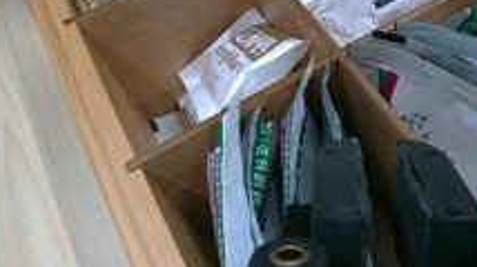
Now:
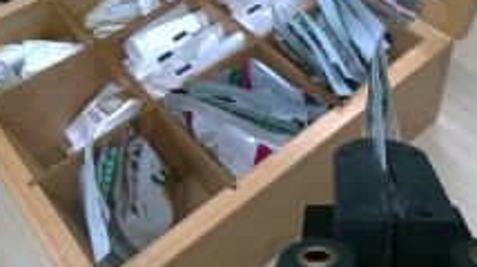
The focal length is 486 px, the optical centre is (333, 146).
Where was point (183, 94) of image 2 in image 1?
[393, 43]
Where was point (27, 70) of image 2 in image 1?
out of view
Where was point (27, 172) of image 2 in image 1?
[127, 143]
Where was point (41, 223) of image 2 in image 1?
[141, 243]
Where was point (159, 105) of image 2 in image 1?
[345, 56]
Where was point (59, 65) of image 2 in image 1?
out of view
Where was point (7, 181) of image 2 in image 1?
[95, 153]
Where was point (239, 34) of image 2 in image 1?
out of view
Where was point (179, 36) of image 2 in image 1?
out of view
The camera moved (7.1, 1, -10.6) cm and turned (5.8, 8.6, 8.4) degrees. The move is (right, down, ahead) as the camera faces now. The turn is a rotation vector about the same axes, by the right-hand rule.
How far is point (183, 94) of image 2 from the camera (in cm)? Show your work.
Same point in image 1: (393, 43)
Lens distortion: small
Without the rotation = (393, 43) rotated by (-5.8, -8.6, -8.4) degrees = (308, 92)
Disparity in x = 308 - 183 = 125 px
Pixels from centre = 308 - 333 = -25 px
Depth = (focal length · move right - pixels from centre · move ahead) / disparity = (486 · 7.1 - (-25) · (-10.6)) / 125 = (3450.6 - 265) / 125 = 3185.6 / 125 = 25.5 cm
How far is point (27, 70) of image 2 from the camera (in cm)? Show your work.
Same point in image 1: out of view, so can't triangulate
Depth ≈ 30.8 cm
